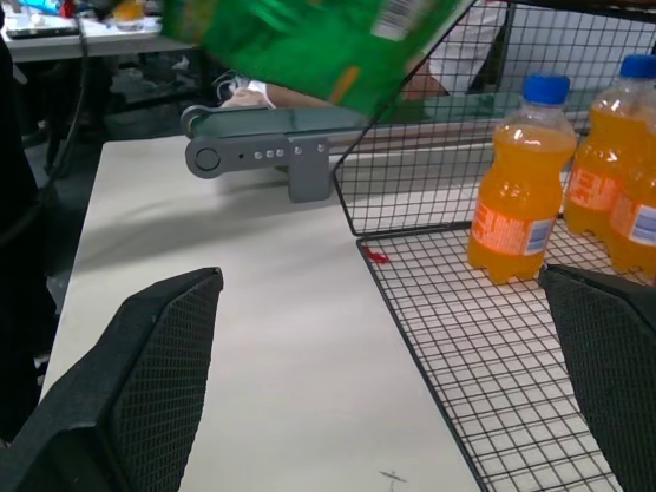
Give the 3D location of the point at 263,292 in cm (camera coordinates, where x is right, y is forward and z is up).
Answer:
(-5.0, 36.9, -3.6)

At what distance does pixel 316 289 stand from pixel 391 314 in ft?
0.209

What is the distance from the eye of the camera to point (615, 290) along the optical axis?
0.252 ft

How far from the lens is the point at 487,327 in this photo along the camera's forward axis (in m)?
0.336

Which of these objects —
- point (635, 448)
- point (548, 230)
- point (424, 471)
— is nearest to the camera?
point (635, 448)

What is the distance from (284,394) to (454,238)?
232 millimetres

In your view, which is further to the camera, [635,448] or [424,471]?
[424,471]

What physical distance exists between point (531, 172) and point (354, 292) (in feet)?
0.514

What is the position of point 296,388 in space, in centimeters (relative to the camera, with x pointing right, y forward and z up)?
(-1.9, 28.8, -8.9)

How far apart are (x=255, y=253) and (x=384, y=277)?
116 millimetres

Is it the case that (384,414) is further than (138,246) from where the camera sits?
No

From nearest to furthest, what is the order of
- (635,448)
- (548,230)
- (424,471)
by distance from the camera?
(635,448) → (424,471) → (548,230)

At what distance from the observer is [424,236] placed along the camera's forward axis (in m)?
0.441

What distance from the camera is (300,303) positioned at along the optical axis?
357 mm

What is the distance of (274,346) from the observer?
1.046ft

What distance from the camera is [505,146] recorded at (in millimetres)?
331

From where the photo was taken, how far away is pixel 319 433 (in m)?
0.262

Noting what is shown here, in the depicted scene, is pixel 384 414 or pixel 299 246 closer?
pixel 384 414

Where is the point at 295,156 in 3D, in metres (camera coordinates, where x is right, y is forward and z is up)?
(-0.031, 0.461, 0.088)

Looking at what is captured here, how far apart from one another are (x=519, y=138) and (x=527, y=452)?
0.203 m

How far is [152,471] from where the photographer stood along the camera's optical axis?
66 millimetres

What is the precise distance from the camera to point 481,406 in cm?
27.7

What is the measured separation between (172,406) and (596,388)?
0.071 meters
